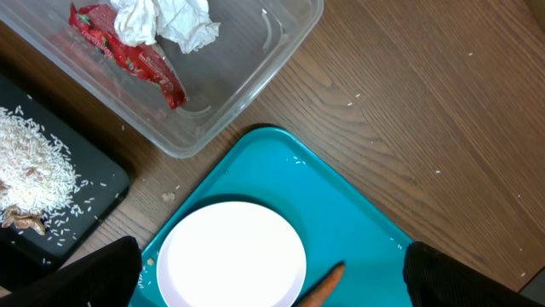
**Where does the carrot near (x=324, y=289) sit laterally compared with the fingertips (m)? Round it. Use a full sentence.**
Seen from the wrist camera, the carrot near (x=324, y=289) is offset from the fingertips by 0.07m right.

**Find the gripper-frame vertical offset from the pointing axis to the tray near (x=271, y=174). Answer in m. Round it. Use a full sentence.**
The TCP, moving up or down in the gripper frame to center on the tray near (x=271, y=174), needs to go 0.11m down.

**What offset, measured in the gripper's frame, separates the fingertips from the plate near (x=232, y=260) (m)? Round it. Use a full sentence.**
The gripper-frame move from the fingertips to the plate near (x=232, y=260) is 0.05m left, 0.21m down and 0.19m forward.

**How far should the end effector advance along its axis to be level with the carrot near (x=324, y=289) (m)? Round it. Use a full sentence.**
The fingertips would come level with the carrot near (x=324, y=289) after a forward move of 0.19m.

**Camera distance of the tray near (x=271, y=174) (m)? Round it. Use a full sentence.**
The distance from the camera to the tray near (x=271, y=174) is 0.35m.

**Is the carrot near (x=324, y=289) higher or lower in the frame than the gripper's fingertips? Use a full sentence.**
The carrot near (x=324, y=289) is lower in the frame.

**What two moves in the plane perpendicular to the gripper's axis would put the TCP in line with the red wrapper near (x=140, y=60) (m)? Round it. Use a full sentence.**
The alignment correction needed for the red wrapper near (x=140, y=60) in the gripper's own frame is 0.13m left and 0.04m up.

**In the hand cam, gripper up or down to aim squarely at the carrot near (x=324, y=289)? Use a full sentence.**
In the camera picture, the vertical way to aim at the carrot near (x=324, y=289) is down.

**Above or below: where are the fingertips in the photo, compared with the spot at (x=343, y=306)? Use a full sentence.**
In the photo, the fingertips are above the spot at (x=343, y=306).

